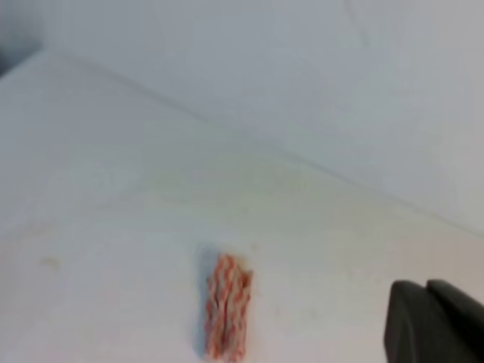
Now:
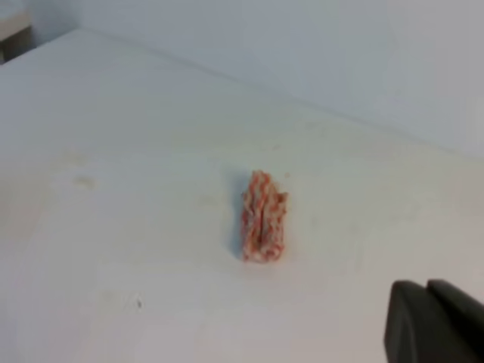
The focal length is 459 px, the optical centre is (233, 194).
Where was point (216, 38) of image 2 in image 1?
[183, 92]
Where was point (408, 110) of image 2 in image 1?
[373, 174]
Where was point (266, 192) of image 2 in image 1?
[230, 279]
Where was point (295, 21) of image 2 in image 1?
[261, 86]
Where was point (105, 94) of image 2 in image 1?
[70, 156]
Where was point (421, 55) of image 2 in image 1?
[385, 130]
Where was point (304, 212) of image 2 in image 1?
[268, 294]
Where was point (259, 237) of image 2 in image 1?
[223, 336]
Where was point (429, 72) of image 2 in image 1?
[393, 145]
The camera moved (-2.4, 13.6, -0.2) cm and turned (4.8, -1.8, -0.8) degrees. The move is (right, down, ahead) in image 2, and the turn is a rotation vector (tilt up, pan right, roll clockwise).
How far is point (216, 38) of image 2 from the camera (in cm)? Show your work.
Same point in image 1: (183, 92)
Lens distortion: small
Corrected for the turn = (183, 92) rotated by (-4.8, 1.8, 0.8) degrees = (199, 131)
Disparity in y = 131 - 38 = 93 px
Pixels from centre = 131 - 194 = -63 px
Depth = (focal length × move down - pixels from centre × move ahead) / disparity = (459 × 13.6 - (-63) × (-0.2)) / 93 = (6242.4 - 12.6) / 93 = 6229.8 / 93 = 67.0 cm
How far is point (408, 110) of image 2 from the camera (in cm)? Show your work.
Same point in image 1: (373, 174)
Lens distortion: small
Corrected for the turn = (373, 174) rotated by (-4.8, 1.8, 0.8) degrees = (389, 215)
Disparity in y = 215 - 110 = 105 px
Pixels from centre = 215 - 194 = 21 px
Depth = (focal length × move down - pixels from centre × move ahead) / disparity = (459 × 13.6 - 21 × (-0.2)) / 105 = (6242.4 - (-4.2)) / 105 = 6246.6 / 105 = 59.5 cm
